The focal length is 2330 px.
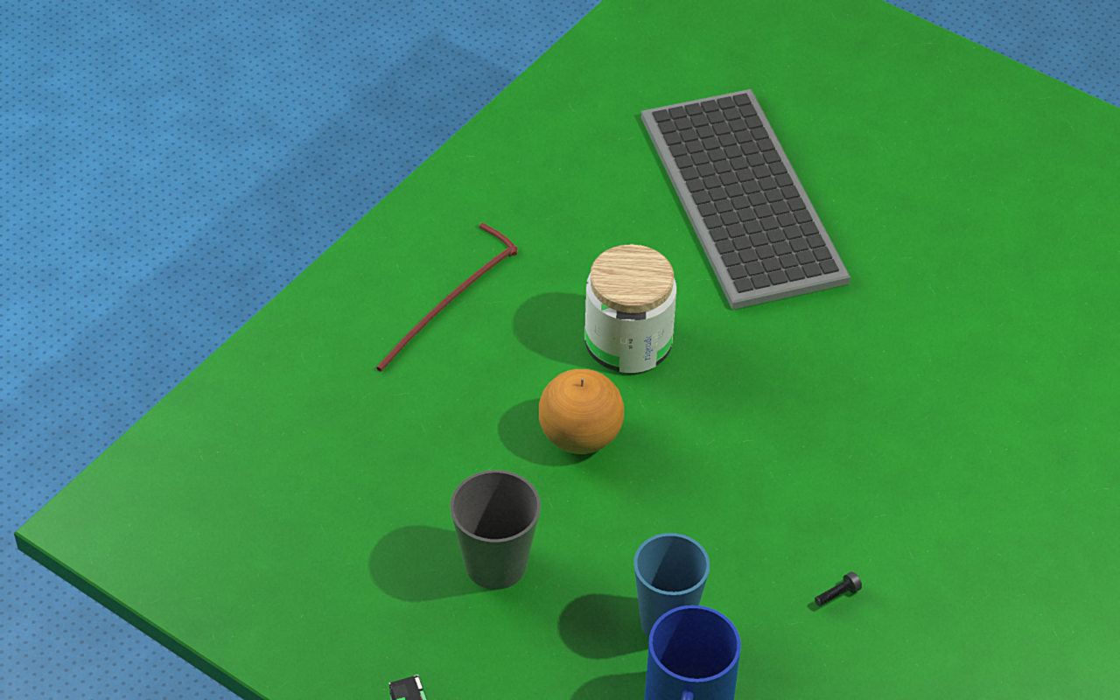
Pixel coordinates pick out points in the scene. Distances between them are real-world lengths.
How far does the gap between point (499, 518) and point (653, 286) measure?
0.284m

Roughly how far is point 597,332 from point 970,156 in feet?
1.709

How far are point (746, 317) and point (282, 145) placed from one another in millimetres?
1225

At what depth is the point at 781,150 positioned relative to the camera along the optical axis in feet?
8.344

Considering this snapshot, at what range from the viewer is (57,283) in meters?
3.244

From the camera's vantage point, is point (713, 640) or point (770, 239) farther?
point (770, 239)

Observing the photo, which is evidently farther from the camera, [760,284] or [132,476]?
[760,284]

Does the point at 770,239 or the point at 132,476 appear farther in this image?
the point at 770,239

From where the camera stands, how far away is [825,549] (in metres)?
2.205

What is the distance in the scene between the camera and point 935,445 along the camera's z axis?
7.515ft

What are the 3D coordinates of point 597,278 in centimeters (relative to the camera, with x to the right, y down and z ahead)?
(3.7, -7.0, 228.9)

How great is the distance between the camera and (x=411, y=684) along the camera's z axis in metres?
2.019

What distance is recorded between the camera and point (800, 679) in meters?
2.109

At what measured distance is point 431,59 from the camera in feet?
11.686

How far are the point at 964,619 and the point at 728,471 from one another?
0.273 meters

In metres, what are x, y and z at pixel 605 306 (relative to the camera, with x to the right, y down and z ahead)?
(0.045, -0.043, 2.286)

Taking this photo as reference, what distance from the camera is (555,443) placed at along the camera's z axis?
7.385 feet
